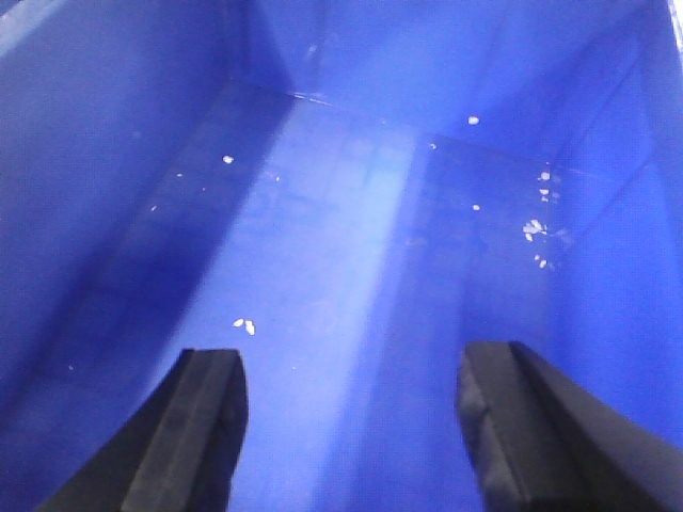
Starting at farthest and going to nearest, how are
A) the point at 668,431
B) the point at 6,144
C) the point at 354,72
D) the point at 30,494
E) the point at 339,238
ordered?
1. the point at 354,72
2. the point at 339,238
3. the point at 30,494
4. the point at 6,144
5. the point at 668,431

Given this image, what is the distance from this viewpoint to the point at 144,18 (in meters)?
0.333

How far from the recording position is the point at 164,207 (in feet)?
1.282

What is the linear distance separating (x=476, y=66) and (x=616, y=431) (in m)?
0.385

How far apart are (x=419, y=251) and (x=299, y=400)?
0.473 ft

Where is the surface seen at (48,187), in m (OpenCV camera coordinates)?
(-0.156, -0.027, 0.284)

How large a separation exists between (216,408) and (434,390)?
26.2cm

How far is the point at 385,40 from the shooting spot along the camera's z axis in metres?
0.423

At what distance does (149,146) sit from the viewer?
379 mm

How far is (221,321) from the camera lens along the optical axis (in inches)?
13.50

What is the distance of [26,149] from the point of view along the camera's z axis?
26.1 centimetres

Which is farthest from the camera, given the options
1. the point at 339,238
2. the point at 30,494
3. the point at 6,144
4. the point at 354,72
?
the point at 354,72

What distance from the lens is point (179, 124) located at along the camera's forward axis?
0.414 m

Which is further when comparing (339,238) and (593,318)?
(339,238)

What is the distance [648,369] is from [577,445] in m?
0.206

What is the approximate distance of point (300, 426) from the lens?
1.020 ft

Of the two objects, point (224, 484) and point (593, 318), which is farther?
point (593, 318)

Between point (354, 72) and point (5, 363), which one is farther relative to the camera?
point (354, 72)

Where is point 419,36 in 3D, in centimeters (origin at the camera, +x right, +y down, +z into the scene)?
(6.0, -15.7, 41.4)

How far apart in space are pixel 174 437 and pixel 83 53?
0.866 feet

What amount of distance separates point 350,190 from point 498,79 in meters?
0.147

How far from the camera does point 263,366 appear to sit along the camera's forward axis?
1.078 ft

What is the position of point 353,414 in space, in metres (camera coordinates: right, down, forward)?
(0.007, 0.107, 0.319)
